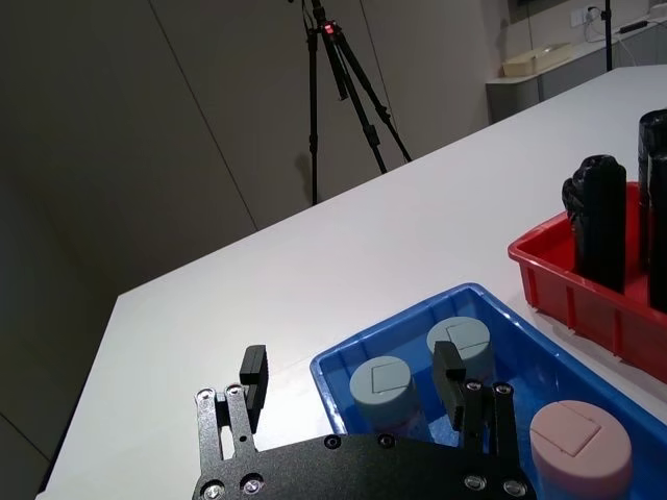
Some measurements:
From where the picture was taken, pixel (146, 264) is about 2.1m away.
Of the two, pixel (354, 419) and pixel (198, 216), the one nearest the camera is pixel (354, 419).
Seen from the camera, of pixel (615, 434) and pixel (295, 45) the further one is pixel (295, 45).
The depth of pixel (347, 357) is 0.4m.
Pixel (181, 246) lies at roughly 2.1m from the camera.
